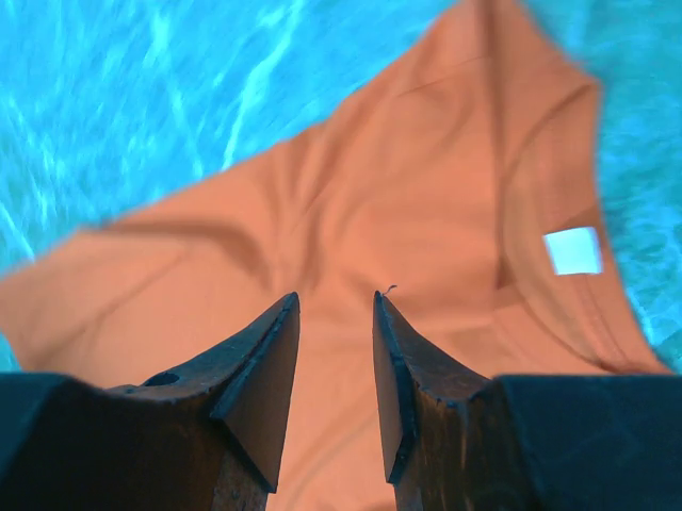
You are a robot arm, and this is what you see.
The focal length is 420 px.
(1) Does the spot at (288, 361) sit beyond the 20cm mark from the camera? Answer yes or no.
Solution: No.
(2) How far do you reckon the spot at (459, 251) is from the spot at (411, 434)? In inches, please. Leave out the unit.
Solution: 8.4
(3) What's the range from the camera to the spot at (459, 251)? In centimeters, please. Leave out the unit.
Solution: 26.2
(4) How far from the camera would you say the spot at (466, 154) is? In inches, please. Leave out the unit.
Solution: 9.5
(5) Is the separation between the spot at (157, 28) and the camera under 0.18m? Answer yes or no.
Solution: No.
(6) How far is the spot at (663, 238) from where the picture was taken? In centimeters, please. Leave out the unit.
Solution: 22.8
